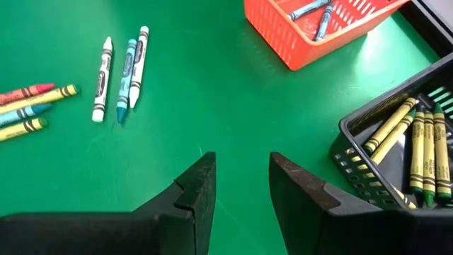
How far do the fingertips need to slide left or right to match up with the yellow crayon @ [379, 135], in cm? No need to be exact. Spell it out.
Right: thirteen centimetres.
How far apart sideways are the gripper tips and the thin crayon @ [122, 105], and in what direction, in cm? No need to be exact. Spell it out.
Left: ten centimetres.
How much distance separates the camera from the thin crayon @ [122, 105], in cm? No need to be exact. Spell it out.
Twenty centimetres.
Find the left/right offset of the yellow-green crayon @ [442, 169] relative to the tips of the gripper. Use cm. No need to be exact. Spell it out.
Right: eighteen centimetres.
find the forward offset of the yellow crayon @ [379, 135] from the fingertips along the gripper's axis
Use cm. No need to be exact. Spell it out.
Ten centimetres.
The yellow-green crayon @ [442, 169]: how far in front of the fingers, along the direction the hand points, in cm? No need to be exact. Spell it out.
Eight centimetres.
